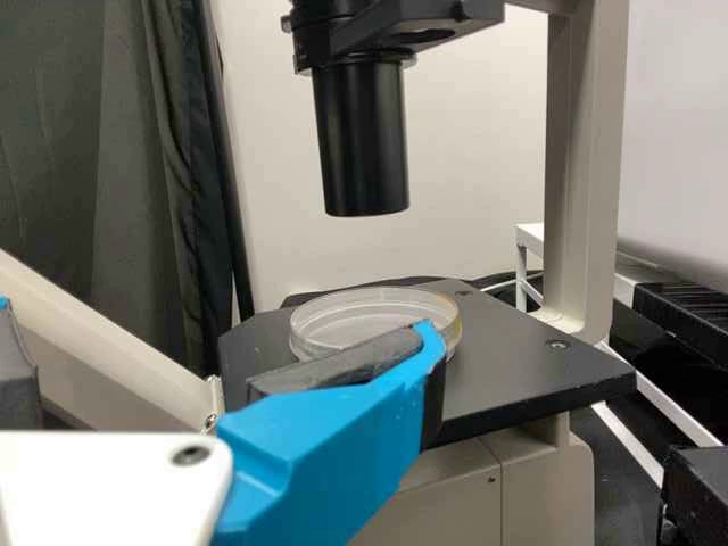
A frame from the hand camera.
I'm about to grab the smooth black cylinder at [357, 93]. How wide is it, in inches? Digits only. 1.6
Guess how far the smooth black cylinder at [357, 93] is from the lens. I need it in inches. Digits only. 8.6
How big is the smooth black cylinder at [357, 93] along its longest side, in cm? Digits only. 6.5
